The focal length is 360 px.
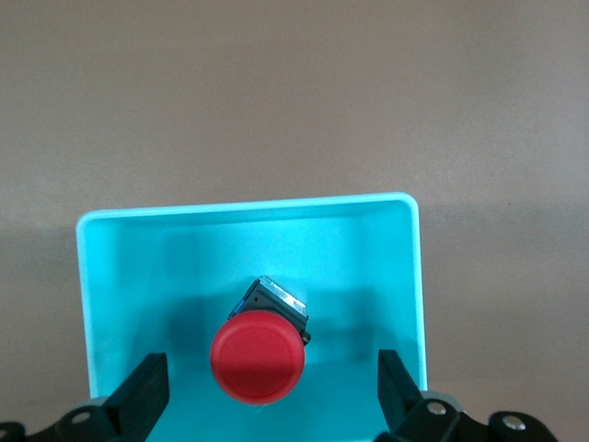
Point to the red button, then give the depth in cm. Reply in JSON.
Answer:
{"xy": [259, 355], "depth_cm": 14.2}

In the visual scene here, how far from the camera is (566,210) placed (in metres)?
0.217

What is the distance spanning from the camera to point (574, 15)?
0.213 m

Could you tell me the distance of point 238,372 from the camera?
14.2 cm

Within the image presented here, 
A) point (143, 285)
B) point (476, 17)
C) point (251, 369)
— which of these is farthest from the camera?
point (476, 17)

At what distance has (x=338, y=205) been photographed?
160mm

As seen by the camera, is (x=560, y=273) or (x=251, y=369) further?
(x=560, y=273)

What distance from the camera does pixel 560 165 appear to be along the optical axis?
8.51 inches

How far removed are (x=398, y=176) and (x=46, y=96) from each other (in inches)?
8.63

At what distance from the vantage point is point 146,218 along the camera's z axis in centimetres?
16.1

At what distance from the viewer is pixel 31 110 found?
0.706ft

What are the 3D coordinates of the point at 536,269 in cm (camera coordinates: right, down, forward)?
(14.7, 2.7, 21.8)

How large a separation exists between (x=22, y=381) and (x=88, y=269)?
134 millimetres

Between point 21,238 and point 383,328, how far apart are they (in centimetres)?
22.5

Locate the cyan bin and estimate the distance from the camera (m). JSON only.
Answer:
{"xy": [248, 210], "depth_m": 0.154}

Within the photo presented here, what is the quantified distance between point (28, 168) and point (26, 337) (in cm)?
10.5

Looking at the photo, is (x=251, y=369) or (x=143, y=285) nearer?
(x=251, y=369)

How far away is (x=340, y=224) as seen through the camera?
21.6 cm

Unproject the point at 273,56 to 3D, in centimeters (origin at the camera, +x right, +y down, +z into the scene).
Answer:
(-1.4, -10.2, 21.4)
